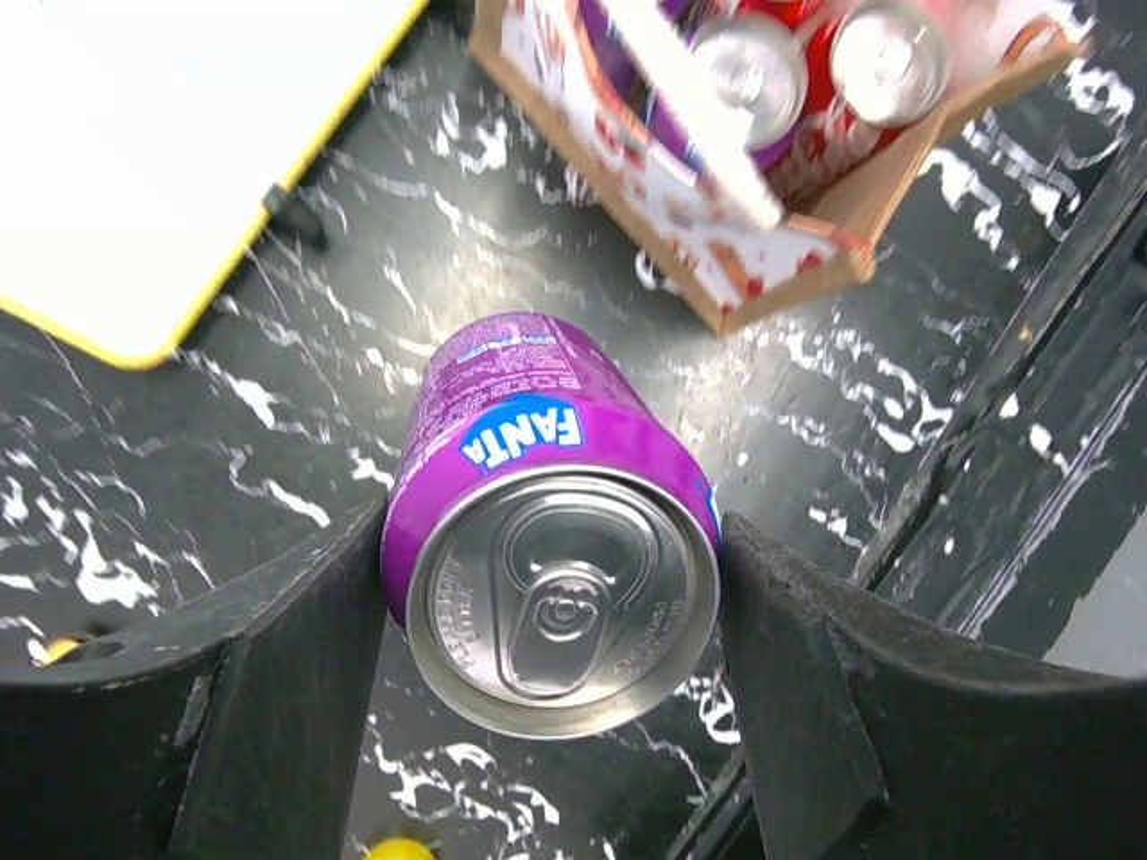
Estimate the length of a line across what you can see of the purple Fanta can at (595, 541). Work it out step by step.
Actual size ≈ 5.8 cm
Opposite edges: (393, 492), (717, 572)
Size in pixels = √((717 - 393)² + (572 - 492)²) = 334 px
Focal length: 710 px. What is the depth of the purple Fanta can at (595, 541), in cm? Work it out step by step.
Depth = focal length × actual size / size in pixels = 710 × 5.8 / 334 = 12.3 cm
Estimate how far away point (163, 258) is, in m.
0.336
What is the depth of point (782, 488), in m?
0.418
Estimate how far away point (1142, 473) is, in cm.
44.4
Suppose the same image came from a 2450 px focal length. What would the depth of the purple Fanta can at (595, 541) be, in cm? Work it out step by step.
Depth = focal length × actual size / size in pixels = 2450 × 5.8 / 334 = 42.5 cm
